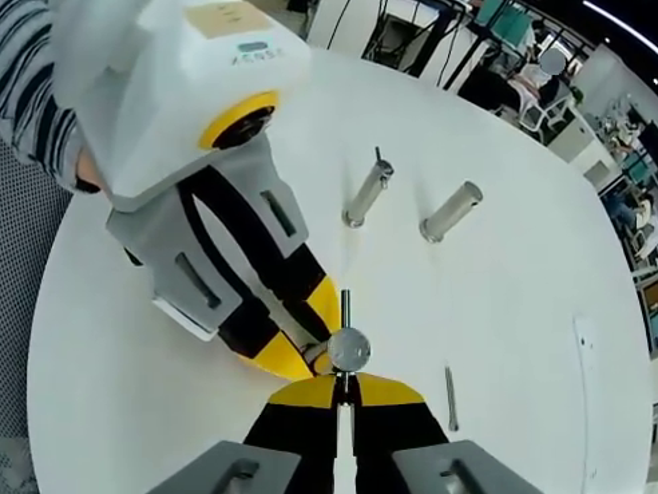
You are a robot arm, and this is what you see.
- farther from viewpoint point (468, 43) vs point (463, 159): point (468, 43)
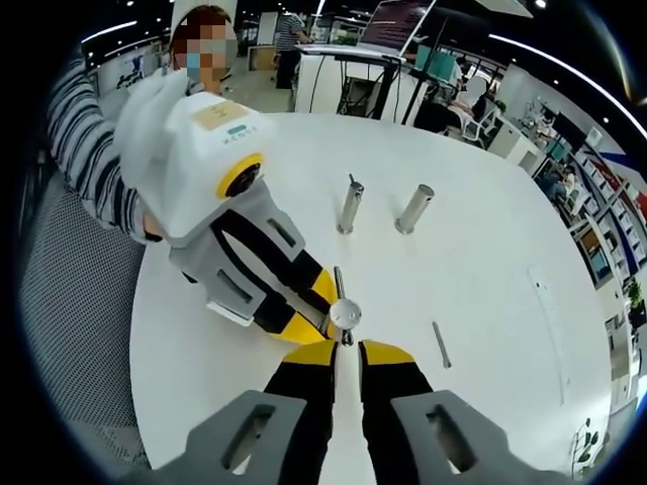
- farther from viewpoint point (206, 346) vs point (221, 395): point (206, 346)
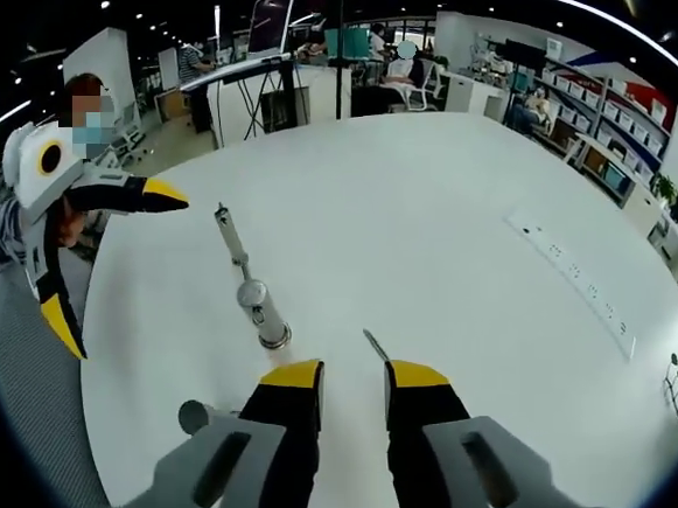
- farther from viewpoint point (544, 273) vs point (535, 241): point (535, 241)
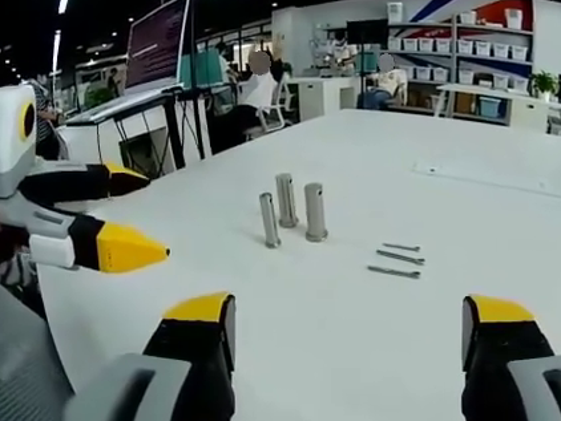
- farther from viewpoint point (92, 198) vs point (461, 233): point (461, 233)
